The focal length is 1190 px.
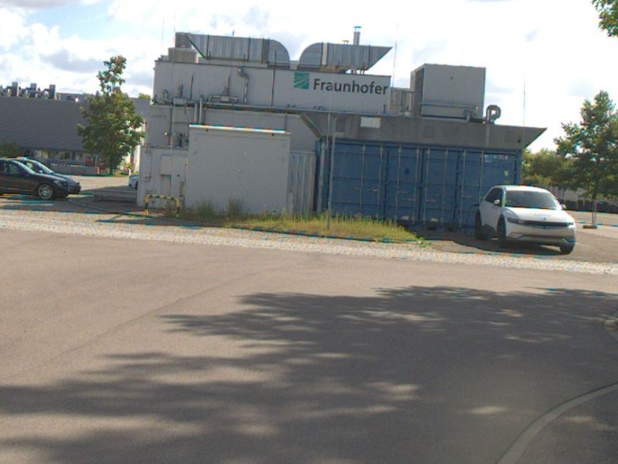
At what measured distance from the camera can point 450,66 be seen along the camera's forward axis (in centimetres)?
4320

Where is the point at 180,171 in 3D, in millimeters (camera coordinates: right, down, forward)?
(-4336, -1923, 40054)

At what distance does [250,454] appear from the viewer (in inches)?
255

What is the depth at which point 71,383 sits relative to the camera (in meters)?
7.93

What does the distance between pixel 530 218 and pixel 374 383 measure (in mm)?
23781

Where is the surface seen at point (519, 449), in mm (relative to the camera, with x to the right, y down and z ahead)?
(1222, 1210, 7208)

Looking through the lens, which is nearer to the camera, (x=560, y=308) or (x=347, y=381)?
(x=347, y=381)

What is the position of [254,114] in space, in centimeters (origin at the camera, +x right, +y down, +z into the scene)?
(-196, -401, 4279)

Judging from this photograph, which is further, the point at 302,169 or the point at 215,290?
the point at 302,169

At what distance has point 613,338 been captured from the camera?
1229cm

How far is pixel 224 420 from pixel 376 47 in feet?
122

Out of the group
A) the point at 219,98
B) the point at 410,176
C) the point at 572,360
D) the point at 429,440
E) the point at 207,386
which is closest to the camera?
the point at 429,440

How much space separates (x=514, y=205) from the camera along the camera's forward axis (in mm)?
32836

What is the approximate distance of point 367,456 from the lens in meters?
6.69

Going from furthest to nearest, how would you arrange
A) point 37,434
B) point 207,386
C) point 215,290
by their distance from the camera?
1. point 215,290
2. point 207,386
3. point 37,434

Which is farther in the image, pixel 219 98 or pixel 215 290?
pixel 219 98

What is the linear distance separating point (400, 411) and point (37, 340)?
3.14 m

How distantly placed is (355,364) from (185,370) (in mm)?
1549

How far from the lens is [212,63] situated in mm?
49030

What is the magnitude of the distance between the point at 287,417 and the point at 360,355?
2564 millimetres

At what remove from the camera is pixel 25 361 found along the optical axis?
8.54 metres

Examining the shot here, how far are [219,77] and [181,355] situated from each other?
34463 mm

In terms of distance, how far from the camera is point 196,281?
14.4 m
